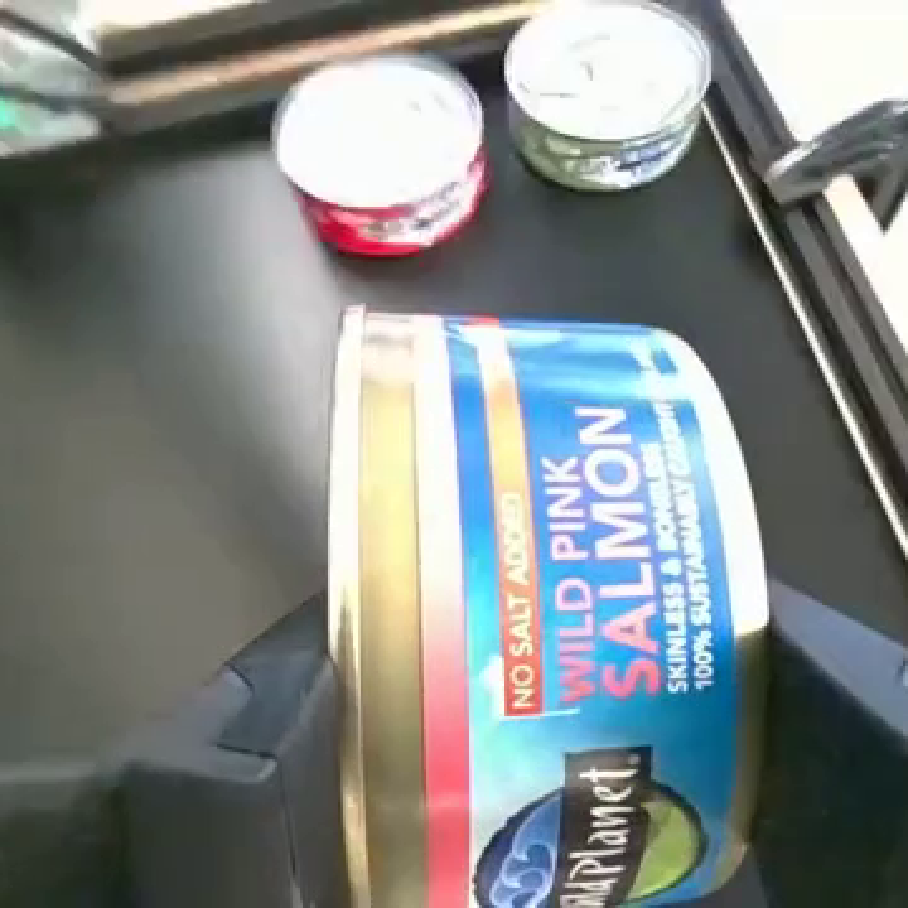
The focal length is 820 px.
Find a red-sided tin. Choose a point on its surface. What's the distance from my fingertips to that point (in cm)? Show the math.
Where the fingertips would meet: pixel (547, 596), depth ~ 10.9 cm
Red-sided tin: pixel (384, 152), depth ~ 33.6 cm
Forward = object depth - fingertip depth = 33.6 - 10.9 = 22.7 cm
Right of the fingertips ~ -4.5 cm
Down from the fingertips ~ -14.4 cm
Distance = sqrt(forward**2 + right**2 + down**2) = sqrt(22.7**2 + (-4.5)**2 + (-14.4)**2) = 27.3 cm
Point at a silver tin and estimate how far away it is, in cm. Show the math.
Location: (606, 94)
Edge pixels: (510, 95), (702, 95)
Span in the image = 702 - 510 = 192 px
Physical span ~ 8.1 cm
Distance from the camera = focal length * physical span / span in the image = 820 * 8.1 / 192 = 34.6 cm
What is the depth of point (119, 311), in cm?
35.7
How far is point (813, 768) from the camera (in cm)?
7.3
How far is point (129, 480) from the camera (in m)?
0.32
